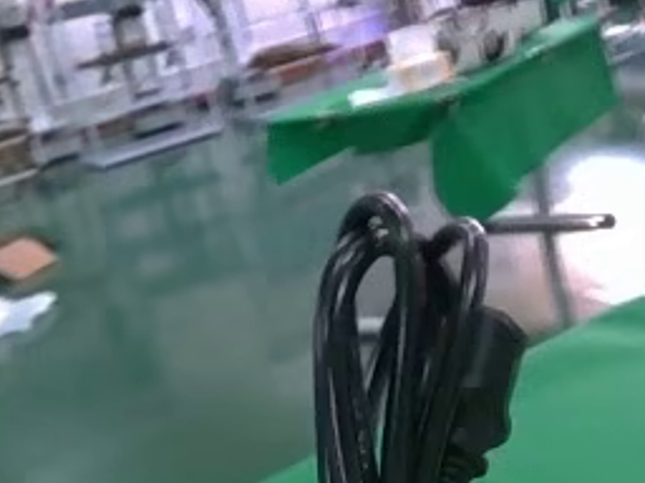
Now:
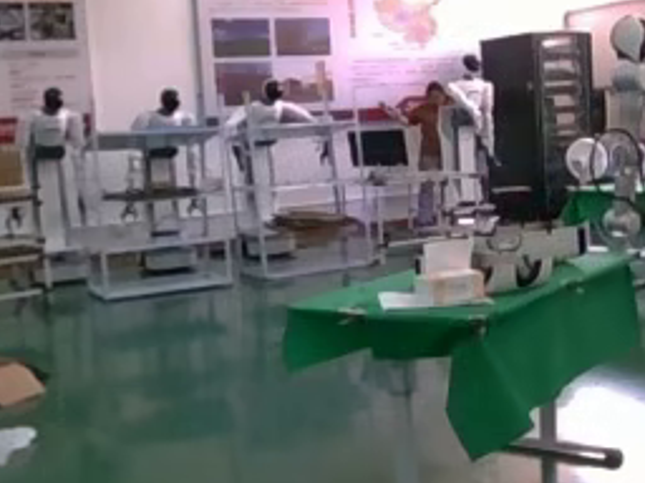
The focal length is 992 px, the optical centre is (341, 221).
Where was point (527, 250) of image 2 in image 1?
[493, 27]
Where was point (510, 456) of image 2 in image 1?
[513, 237]
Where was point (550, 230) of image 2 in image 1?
[513, 5]
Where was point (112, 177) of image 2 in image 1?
[82, 45]
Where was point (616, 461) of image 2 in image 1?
[610, 222]
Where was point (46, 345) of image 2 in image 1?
[52, 221]
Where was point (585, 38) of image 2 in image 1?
out of view
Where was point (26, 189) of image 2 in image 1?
out of view
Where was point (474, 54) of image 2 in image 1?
out of view
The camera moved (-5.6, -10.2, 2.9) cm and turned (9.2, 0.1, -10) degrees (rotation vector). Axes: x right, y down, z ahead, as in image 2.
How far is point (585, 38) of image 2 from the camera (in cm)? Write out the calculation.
Match in image 1: out of view, so can't triangulate
Depth by eye ≈ 981.5 cm
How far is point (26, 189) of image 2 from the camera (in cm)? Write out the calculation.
Match in image 1: out of view, so can't triangulate
Depth by eye ≈ 712.3 cm
